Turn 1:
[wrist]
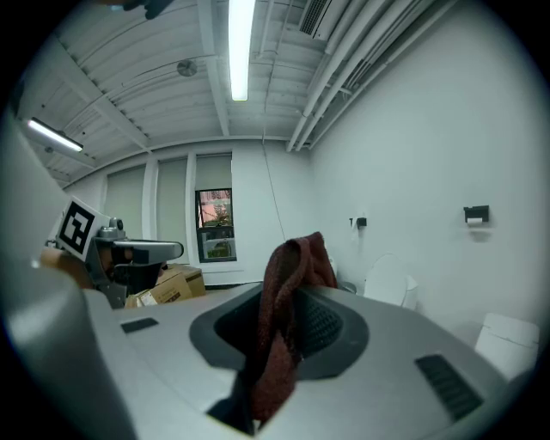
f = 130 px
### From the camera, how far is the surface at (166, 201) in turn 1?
About 2.15 m from the camera.

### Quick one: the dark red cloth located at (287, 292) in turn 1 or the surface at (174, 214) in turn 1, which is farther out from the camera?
That's the surface at (174, 214) in turn 1.

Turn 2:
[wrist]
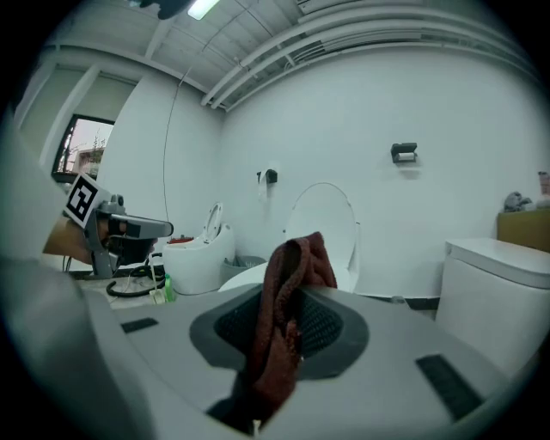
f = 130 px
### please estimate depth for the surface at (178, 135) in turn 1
Roughly 1.87 m.

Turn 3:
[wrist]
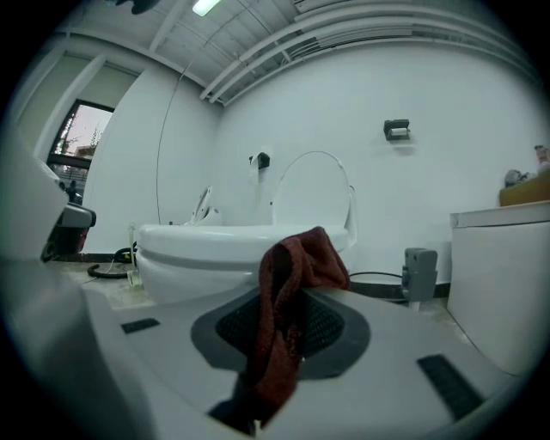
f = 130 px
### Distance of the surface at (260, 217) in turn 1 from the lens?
The depth is 2.31 m.

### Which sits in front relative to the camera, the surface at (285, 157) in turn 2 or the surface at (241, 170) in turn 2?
The closer one is the surface at (285, 157) in turn 2.

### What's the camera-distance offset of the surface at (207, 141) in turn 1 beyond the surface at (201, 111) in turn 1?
The surface at (207, 141) in turn 1 is 0.66 m farther back.

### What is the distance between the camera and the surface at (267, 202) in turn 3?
Looks like 1.15 m.

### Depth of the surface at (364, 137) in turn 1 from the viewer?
Maybe 1.16 m.

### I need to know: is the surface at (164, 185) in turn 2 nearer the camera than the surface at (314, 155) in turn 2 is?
nope

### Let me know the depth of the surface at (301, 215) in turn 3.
Roughly 0.54 m.

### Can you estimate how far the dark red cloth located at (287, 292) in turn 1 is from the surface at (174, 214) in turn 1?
The distance is about 2.91 m.

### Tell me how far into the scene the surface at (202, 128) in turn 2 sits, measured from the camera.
Depth: 1.67 m.

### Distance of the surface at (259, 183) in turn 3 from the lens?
Depth: 1.22 m.

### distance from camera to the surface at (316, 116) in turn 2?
Somewhere near 1.00 m.

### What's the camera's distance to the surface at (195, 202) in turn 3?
It's roughly 1.65 m from the lens.

